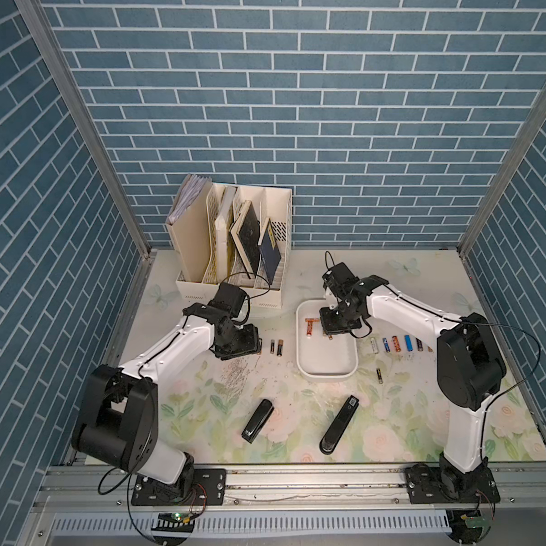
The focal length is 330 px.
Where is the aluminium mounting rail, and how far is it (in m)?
(268, 490), 0.762 m
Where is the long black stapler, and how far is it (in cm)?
(333, 433), 78.8 cm
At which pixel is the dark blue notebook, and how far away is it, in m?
(270, 258), 1.044 m
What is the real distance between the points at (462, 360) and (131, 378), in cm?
48.7
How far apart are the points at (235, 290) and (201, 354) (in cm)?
17.2
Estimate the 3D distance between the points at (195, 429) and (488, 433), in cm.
72.8
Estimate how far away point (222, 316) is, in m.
0.655
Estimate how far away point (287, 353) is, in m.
0.966
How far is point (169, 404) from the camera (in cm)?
87.4
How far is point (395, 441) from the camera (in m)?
0.821
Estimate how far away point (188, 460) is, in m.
0.660
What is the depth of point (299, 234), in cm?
123.9
